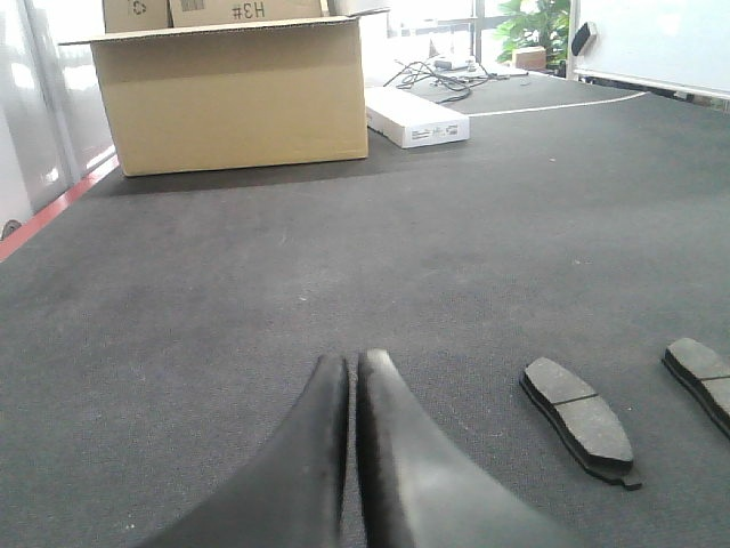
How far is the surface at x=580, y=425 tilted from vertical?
88°
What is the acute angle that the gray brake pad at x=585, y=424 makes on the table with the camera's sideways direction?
78°
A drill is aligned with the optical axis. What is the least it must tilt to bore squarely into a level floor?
65°
